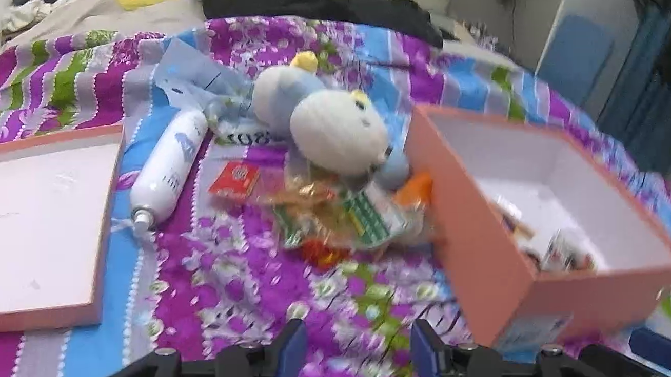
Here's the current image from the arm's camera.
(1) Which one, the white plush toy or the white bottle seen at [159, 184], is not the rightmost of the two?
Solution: The white bottle.
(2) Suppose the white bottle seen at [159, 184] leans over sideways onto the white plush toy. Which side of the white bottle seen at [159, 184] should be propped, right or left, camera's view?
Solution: Right.
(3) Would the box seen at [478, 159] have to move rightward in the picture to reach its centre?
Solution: No.
